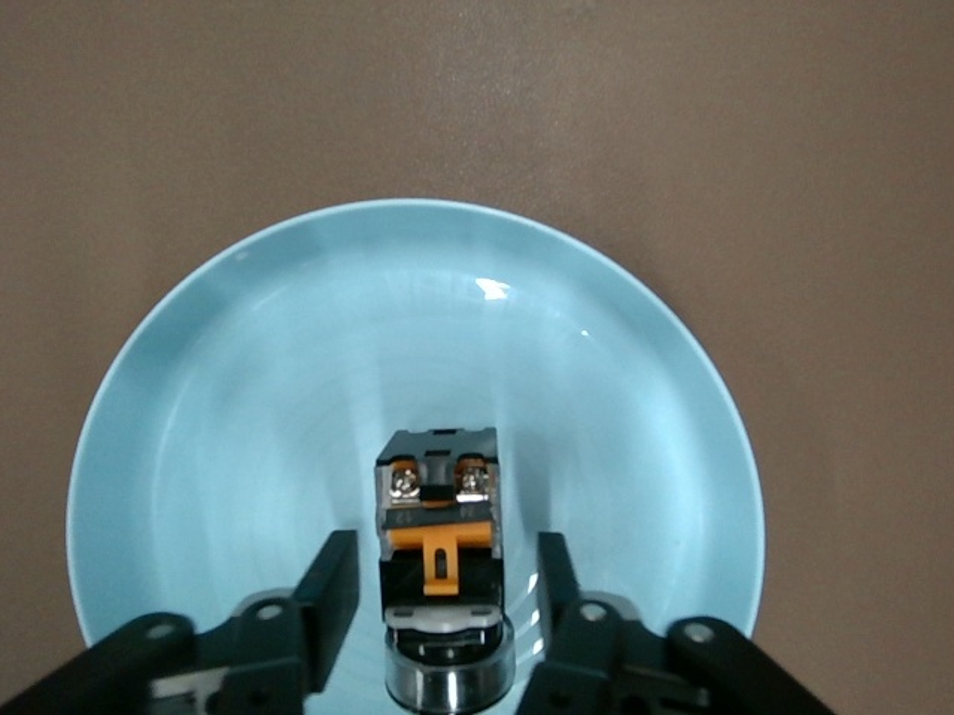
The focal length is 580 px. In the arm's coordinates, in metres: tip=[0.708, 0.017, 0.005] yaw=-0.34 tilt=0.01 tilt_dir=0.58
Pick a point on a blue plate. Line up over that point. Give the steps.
Blue plate: at (224, 432)
Spot straight below the gripper: (445, 581)
Error right in the image ≈ -0.063 m
Error up in the image ≈ 0.043 m
Image right, in the arm's axes = (cos(yaw), sin(yaw)) = (cos(-0.34), sin(-0.34)) = (0.943, -0.333)
Image up, in the arm's axes = (-sin(yaw), cos(yaw)) = (0.333, 0.943)
Move = error right × image right + error up × image up = -0.063 × (0.943, -0.333) + 0.043 × (0.333, 0.943) = (-0.045, 0.062) m
Target = tip + move = (0.708, 0.017) + (-0.045, 0.062) = (0.663, 0.079) m
Distance to move = √((-0.045)² + 0.062²) = 0.077 m
Lined up already (within 0.02 m)? 0.077 ≥ 0.02, so no
